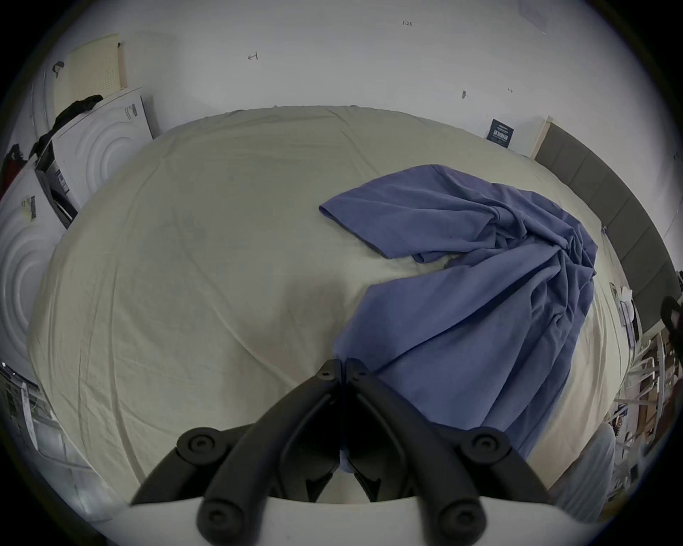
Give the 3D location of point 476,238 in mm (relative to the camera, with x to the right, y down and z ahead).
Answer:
(149, -39, 190)

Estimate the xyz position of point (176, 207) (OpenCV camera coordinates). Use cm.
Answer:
(-22.8, -9.2, 20.9)

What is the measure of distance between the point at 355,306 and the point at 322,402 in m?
0.09

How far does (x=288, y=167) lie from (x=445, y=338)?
285mm

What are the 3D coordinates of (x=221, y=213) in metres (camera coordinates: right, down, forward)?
(-0.139, -0.070, 0.201)

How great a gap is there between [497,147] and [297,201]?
928mm

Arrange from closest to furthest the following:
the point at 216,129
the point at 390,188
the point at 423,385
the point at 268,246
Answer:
the point at 423,385 < the point at 268,246 < the point at 390,188 < the point at 216,129

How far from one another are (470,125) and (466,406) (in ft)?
4.02

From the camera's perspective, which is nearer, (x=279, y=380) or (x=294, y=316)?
(x=279, y=380)

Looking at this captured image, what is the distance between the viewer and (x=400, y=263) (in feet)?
0.59

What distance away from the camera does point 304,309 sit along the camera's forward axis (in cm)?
14.8

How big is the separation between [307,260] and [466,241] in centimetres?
16.4

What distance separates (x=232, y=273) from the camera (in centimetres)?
16.0

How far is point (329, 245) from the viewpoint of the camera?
7.24 inches

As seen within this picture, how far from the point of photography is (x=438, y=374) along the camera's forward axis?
0.12 metres

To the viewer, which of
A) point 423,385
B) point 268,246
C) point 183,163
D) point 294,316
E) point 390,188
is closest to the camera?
point 423,385

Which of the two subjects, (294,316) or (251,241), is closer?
(294,316)

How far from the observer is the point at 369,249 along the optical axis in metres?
0.19

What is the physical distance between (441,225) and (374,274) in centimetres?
9.2

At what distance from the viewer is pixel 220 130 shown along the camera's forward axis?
0.40 metres

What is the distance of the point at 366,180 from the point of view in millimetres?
252

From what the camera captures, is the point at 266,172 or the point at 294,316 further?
the point at 266,172

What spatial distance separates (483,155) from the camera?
1.406 ft
